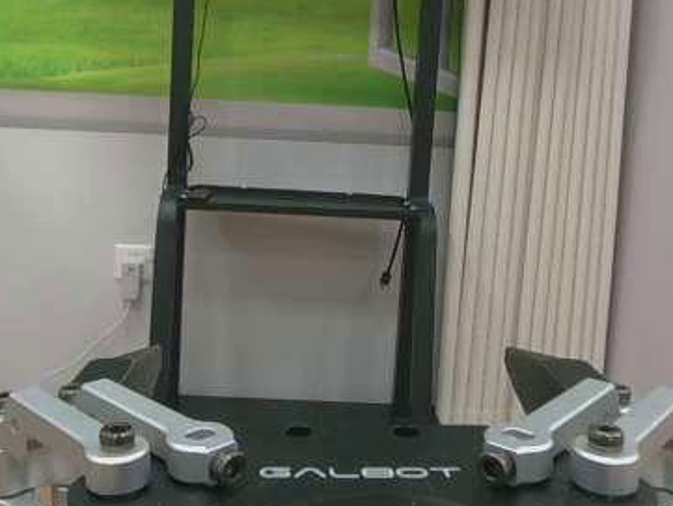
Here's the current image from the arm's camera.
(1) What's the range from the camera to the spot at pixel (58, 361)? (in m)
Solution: 1.698 m
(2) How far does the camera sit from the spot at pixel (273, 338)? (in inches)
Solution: 68.9 in
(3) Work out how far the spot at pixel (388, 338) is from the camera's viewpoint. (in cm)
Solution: 178.6 cm
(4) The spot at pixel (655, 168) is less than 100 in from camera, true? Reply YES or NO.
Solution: YES
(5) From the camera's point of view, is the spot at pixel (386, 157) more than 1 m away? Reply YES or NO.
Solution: YES
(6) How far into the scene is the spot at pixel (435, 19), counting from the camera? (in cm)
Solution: 149.1 cm
